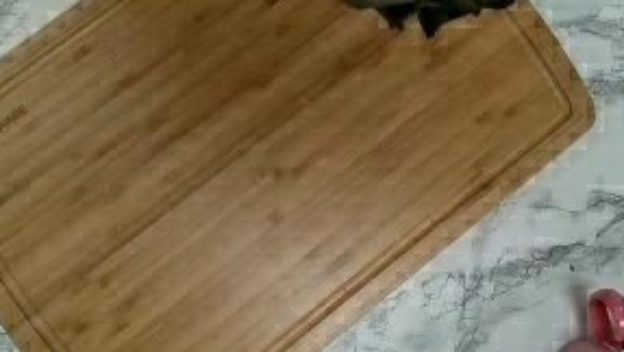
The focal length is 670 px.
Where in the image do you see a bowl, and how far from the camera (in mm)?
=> not found
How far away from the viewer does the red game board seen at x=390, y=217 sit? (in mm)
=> can't see any red game board
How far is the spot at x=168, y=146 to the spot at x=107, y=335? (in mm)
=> roughly 131 mm
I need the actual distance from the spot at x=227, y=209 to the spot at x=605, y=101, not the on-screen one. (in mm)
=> roughly 284 mm
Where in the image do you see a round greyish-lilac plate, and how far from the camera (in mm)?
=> no round greyish-lilac plate in this image
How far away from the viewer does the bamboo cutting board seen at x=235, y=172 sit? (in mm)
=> roughly 459 mm
